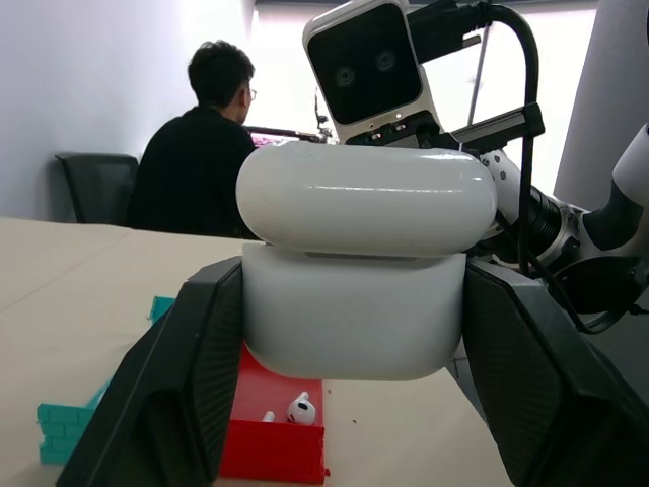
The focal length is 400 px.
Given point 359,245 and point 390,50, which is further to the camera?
point 390,50

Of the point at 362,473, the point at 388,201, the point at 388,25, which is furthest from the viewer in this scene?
the point at 362,473

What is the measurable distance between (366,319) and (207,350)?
0.04m

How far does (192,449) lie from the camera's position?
0.06 meters

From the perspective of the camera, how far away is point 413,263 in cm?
8.7

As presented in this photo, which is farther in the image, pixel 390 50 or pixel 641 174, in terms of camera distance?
pixel 641 174

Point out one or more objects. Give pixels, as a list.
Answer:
- person (207, 153)

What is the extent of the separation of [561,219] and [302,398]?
22.5 cm

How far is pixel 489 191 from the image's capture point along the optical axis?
0.269 ft

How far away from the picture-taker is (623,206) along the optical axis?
28.1 centimetres

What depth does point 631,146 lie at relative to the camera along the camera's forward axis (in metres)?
0.28

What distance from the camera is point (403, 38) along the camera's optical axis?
0.16m

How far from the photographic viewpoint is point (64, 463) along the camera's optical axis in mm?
208

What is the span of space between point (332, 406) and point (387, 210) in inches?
9.66

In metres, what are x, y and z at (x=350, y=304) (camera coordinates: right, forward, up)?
(0.006, 0.086, -0.013)

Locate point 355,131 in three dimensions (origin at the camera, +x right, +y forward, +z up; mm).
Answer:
(14, 176, 50)

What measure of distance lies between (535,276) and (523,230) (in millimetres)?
64

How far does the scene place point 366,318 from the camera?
8.6 centimetres
